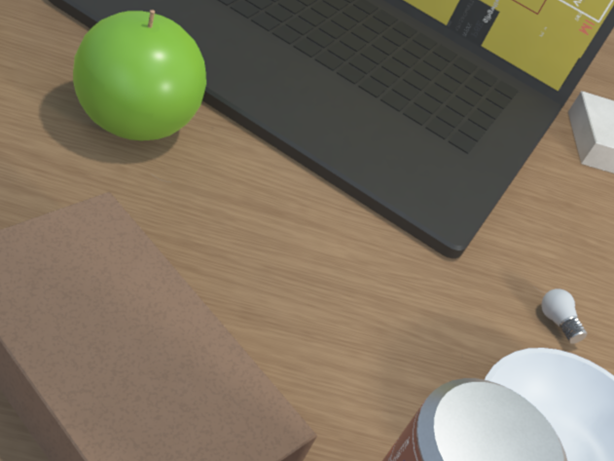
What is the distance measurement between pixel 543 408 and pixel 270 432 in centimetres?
17.1

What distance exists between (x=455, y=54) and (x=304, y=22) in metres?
0.128

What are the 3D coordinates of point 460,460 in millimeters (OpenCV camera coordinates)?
(47, 71, 255)

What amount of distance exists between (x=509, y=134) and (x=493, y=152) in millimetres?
31

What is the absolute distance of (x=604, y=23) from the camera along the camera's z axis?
2.055 ft

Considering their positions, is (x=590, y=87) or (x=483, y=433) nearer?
(x=483, y=433)

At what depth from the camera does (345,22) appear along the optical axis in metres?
0.651

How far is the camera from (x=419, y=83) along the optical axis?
0.622 metres

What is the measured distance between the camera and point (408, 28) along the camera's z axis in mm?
673

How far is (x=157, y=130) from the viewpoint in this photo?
1.585ft

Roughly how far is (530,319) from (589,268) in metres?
0.077

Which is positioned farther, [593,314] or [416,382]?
[593,314]

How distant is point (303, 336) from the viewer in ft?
1.457

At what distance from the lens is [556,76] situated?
25.83 inches

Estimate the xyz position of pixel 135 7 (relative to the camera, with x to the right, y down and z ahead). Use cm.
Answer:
(-11.9, -15.5, 58.5)

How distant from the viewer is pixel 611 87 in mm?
734
